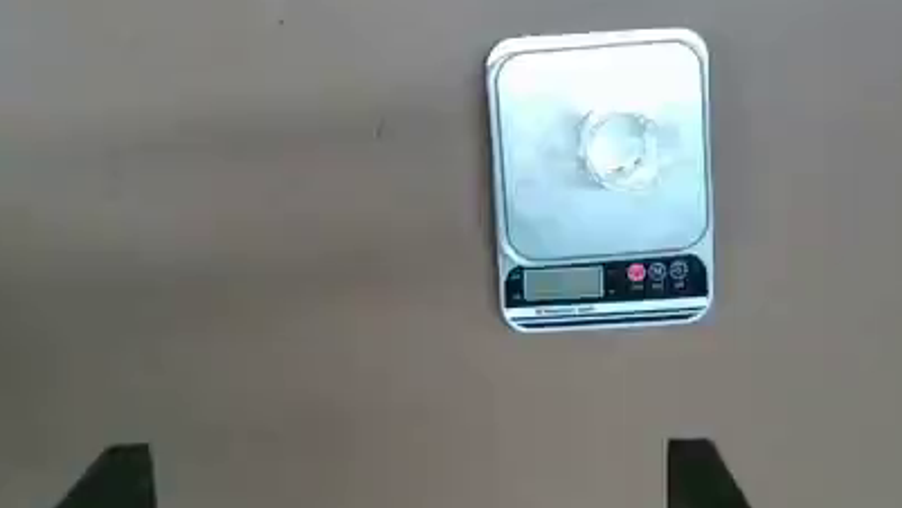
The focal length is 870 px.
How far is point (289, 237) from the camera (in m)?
0.613
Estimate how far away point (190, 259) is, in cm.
61.6
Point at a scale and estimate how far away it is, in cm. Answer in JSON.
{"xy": [601, 113], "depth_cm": 56.8}
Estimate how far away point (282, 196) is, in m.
0.609
